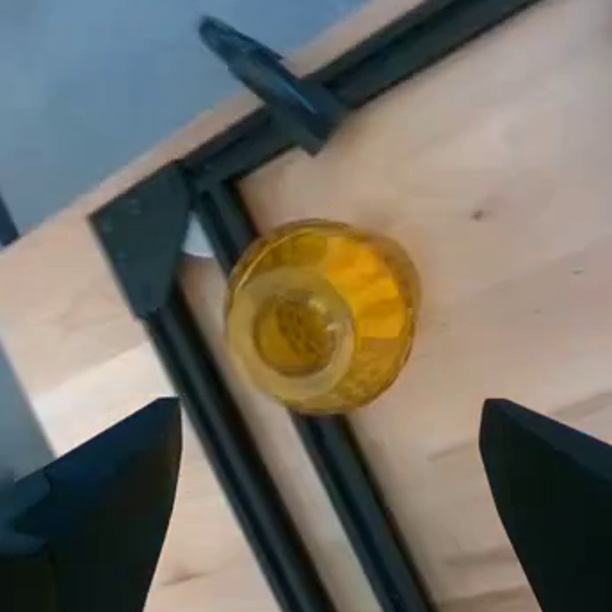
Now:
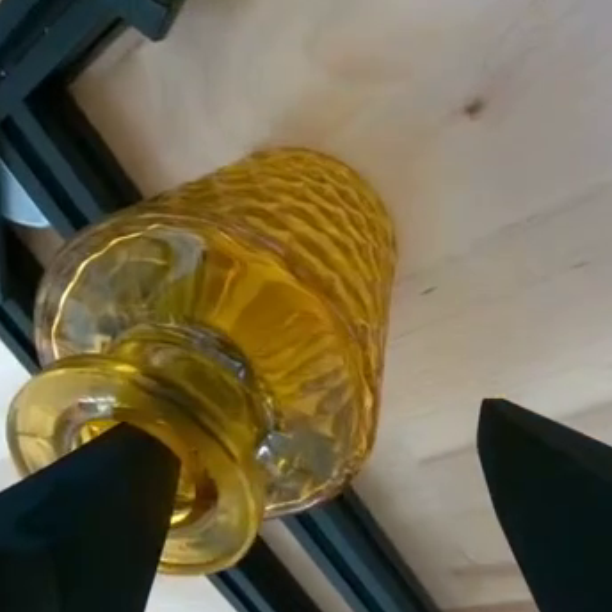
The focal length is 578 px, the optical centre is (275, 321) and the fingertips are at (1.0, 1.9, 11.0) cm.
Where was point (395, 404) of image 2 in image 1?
[411, 407]
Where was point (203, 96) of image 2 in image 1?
[322, 194]
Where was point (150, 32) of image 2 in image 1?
[312, 151]
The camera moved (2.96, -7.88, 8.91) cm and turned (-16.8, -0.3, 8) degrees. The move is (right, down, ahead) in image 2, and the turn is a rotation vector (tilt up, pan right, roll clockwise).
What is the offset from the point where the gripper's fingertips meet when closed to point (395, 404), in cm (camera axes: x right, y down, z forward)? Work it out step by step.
Same point in image 1: (411, 407)
Lens distortion: small
Without the rotation = (411, 407) rotated by (16.8, 0.3, -8) degrees = (414, 217)
Disparity in y = 217 − 404 = -187 px
Pixels from centre = 217 − 321 = -104 px
Depth = (focal length × move down − pixels from centre × move ahead) / disparity = (578 × (-7.88) − (-104) × 8.91) / (-187) = (-4554.64 − (-926.64)) / (-187) = -3628 / (-187) = 19.4 cm
Right of the camera = (x − centre x) × depth / focal length = (395 − 275) × 19.4 / 578 = 4.0 cm
Down from the camera = (y − centre y) × depth / focal length = (404 − 321) × 19.4 / 578 = 2.8 cm
From the fingertips = (right, down, depth) − fingertips = (4.0, 2.8, 19.4) − (1.0, 1.9, 11.0) = (3.0, 0.9, 8.4) cm
Is that point where the fingertips would close? no
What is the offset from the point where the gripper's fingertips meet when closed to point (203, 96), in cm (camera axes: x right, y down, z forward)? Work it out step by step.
Same point in image 1: (322, 194)
Lens distortion: small
Without the rotation = (322, 194) rotated by (16.8, 0.3, -8) degrees = (298, -8)
Disparity in y = -8 − 96 = -104 px
Pixels from centre = -8 − 321 = -329 px
Depth = (focal length × move down − pixels from centre × move ahead) / disparity = (578 × (-7.88) − (-329) × 8.91) / (-104) = (-4554.64 − (-2931.39)) / (-104) = -1623.25 / (-104) = 15.6 cm
Right of the camera = (x − centre x) × depth / focal length = (203 − 275) × 15.6 / 578 = -1.9 cm
Down from the camera = (y − centre y) × depth / focal length = (96 − 321) × 15.6 / 578 = -6.1 cm
From the fingertips = (right, down, depth) − fingertips = (-1.9, -6.1, 15.6) − (1.0, 1.9, 11.0) = (-2.9, -8.0, 4.6) cm
Is that point where the fingertips would close? no
